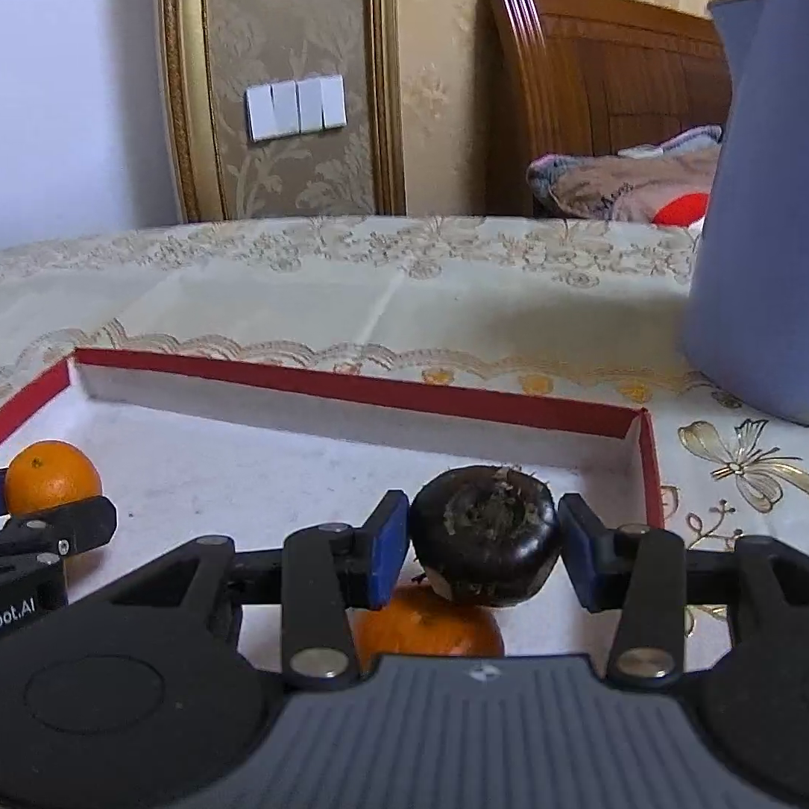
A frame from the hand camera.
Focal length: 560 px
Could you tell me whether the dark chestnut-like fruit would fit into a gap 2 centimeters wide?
no
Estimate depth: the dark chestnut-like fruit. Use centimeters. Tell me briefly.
The range from the camera to the dark chestnut-like fruit is 12.3 centimeters.
